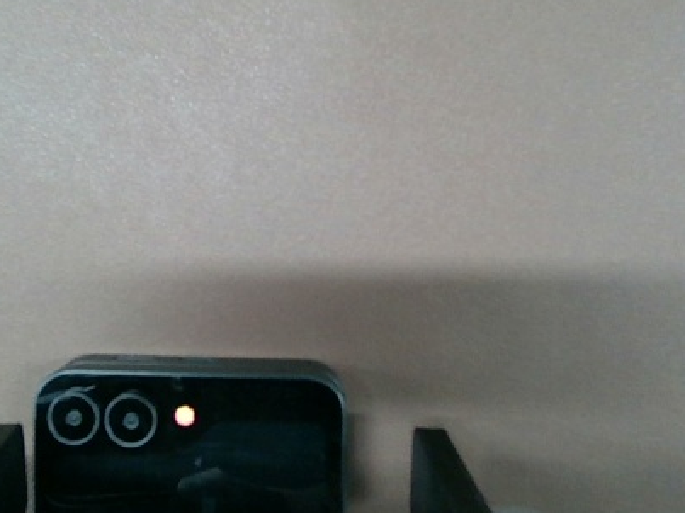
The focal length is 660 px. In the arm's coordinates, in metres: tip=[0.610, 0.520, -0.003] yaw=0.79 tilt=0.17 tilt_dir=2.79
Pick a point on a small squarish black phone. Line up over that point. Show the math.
Small squarish black phone: pixel (187, 500)
Where the gripper would land: (224, 444)
Offset right in the image ≈ -0.006 m
Offset up in the image ≈ -0.007 m
Image right, in the arm's axes = (cos(yaw), sin(yaw)) = (cos(0.79), sin(0.79)) = (0.704, 0.710)
Image up, in the arm's axes = (-sin(yaw), cos(yaw)) = (-0.710, 0.704)
Move = offset right · image right + offset up · image up = -0.006 · (0.704, 0.710) + (-0.007) · (-0.710, 0.704) = (0.001, -0.009) m
New position = tip + move = (0.610, 0.520) + (0.001, -0.009) = (0.611, 0.511) m
Length of the move = √(0.001² + (-0.009)²) = 0.009 m
Lined up to begin with (within 0.02 m)? 0.009 < 0.02, so yes
